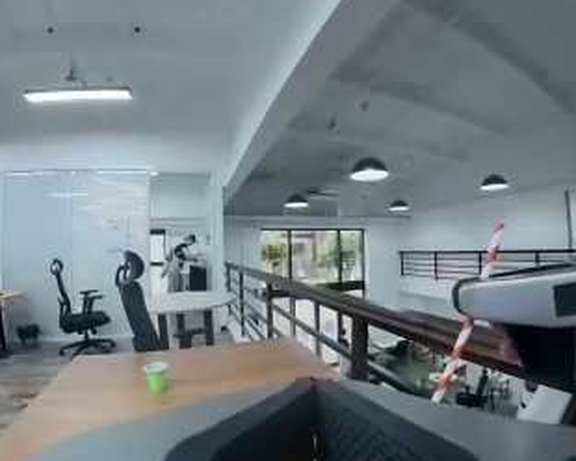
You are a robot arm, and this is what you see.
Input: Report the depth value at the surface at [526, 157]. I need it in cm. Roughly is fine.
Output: Around 475 centimeters.
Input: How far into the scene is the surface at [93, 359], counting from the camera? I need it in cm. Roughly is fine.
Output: I'd estimate 104 centimeters.
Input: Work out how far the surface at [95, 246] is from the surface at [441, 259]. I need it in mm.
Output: The distance is about 7699 millimeters.
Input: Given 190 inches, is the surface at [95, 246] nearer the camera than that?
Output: Yes
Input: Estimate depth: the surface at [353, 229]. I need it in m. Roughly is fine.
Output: 7.72 meters from the camera.
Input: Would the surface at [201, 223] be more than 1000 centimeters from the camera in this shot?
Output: No
